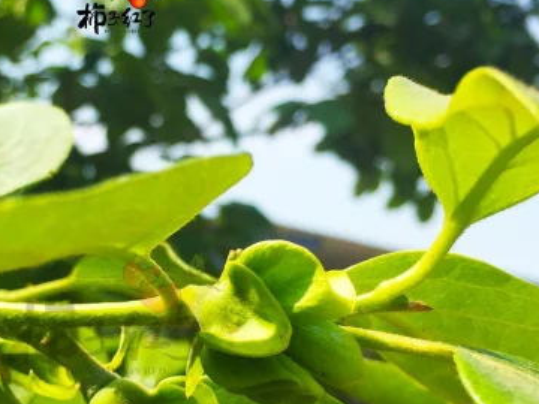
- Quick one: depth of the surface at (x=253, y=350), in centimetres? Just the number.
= 18.0
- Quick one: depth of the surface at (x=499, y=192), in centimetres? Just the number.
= 20.2
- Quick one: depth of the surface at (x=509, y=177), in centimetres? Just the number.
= 19.9
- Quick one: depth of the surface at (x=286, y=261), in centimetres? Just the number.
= 18.7
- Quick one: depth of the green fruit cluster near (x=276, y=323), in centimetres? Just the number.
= 18.2
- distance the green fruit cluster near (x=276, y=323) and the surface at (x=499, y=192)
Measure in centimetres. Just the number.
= 4.2
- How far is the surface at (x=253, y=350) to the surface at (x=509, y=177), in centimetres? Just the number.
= 4.7
